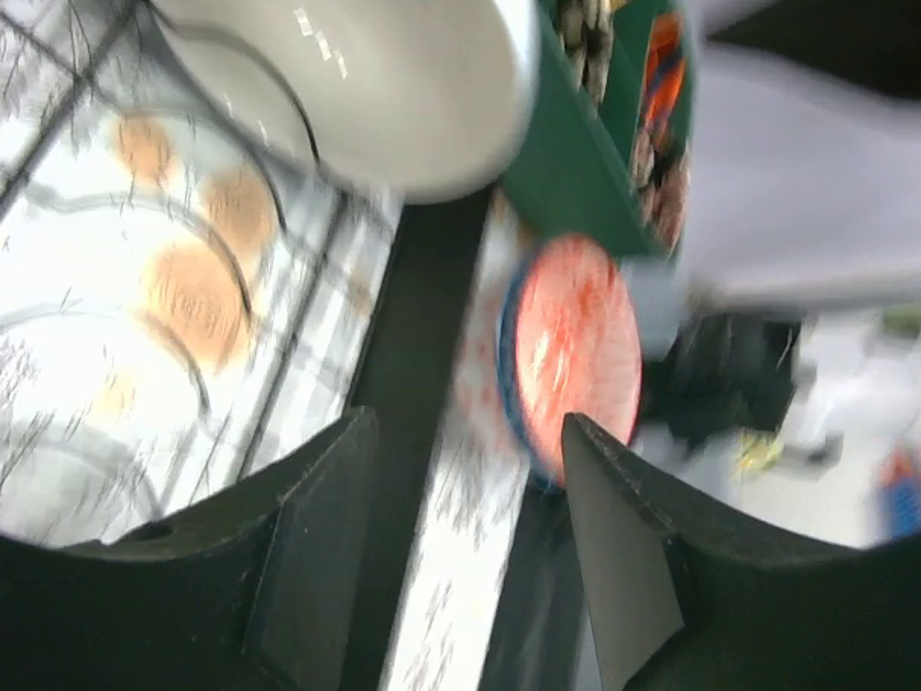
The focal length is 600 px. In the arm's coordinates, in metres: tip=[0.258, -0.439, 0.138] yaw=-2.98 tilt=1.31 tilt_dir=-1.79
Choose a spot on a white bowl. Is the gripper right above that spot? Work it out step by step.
White bowl: pixel (410, 72)
Spot straight below the gripper: (223, 441)
Error right in the picture ≈ 0.002 m
Error up in the picture ≈ 0.115 m
Picture right, in the arm's axes = (cos(yaw), sin(yaw)) = (cos(-2.98), sin(-2.98)) = (-0.987, -0.161)
Picture up, in the arm's axes = (-sin(yaw), cos(yaw)) = (0.161, -0.987)
Move = error right · picture right + error up · picture up = 0.002 · (-0.987, -0.161) + 0.115 · (0.161, -0.987) = (0.017, -0.114) m
New position = tip + move = (0.258, -0.439) + (0.017, -0.114) = (0.275, -0.553) m
Distance to move = √(0.017² + (-0.114)²) = 0.115 m
Lined up (within 0.02 m)? 0.115 ≥ 0.02, so no
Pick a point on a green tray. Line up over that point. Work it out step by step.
Green tray: pixel (568, 178)
Spot straight below the gripper: (223, 441)
Error right in the picture ≈ 0.166 m
Error up in the picture ≈ 0.161 m
Picture right, in the arm's axes = (cos(yaw), sin(yaw)) = (cos(-2.98), sin(-2.98)) = (-0.987, -0.161)
Picture up, in the arm's axes = (-sin(yaw), cos(yaw)) = (0.161, -0.987)
Move = error right · picture right + error up · picture up = 0.166 · (-0.987, -0.161) + 0.161 · (0.161, -0.987) = (-0.138, -0.186) m
New position = tip + move = (0.258, -0.439) + (-0.138, -0.186) = (0.120, -0.625) m
Distance to move = √((-0.138)² + (-0.186)²) = 0.232 m
Lined up before the move (within 0.02 m)? 0.232 ≥ 0.02, so no
